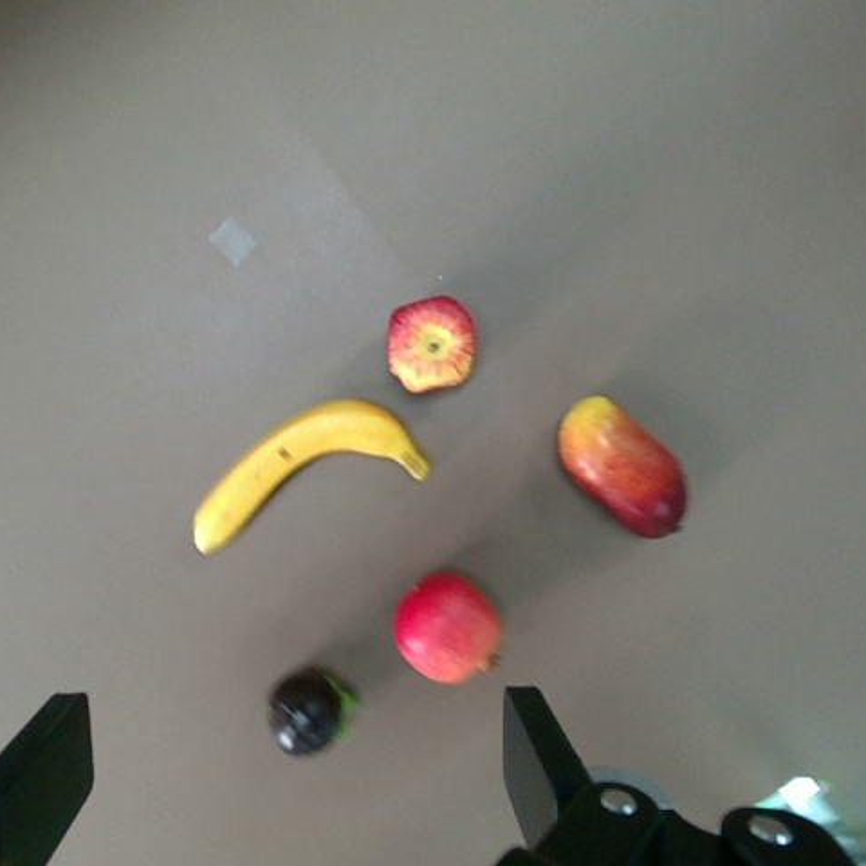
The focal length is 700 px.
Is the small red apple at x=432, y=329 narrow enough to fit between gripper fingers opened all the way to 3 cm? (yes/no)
No
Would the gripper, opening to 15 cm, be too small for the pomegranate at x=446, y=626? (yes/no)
No
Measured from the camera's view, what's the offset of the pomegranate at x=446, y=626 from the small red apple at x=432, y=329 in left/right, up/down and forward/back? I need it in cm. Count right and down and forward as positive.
(1.3, 21.1, 1.9)
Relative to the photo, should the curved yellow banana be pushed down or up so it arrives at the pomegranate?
down
